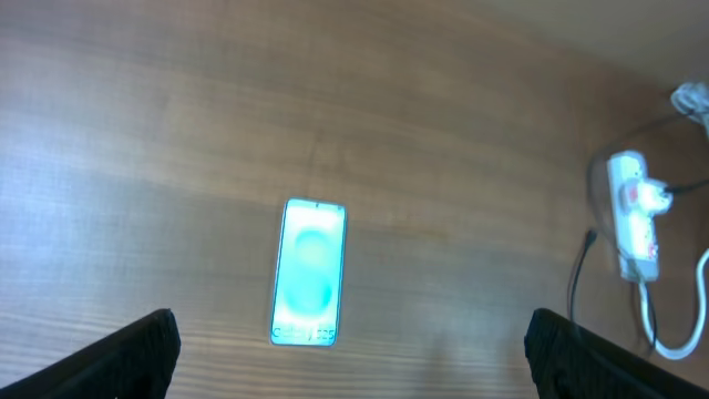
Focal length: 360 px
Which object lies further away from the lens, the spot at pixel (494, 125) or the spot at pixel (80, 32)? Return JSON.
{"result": "spot at pixel (494, 125)"}
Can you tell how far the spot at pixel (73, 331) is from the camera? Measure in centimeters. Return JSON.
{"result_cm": 30.5}
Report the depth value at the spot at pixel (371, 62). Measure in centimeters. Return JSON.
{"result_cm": 47.9}
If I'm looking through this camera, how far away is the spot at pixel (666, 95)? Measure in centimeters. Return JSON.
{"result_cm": 72.1}
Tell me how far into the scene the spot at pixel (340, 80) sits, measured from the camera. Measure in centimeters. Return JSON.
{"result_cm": 45.6}
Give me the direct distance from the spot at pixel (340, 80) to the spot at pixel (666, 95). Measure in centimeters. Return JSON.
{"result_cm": 70.5}
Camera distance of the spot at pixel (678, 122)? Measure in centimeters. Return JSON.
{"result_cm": 71.5}
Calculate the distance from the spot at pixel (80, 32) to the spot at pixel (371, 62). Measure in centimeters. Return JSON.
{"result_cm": 32.3}
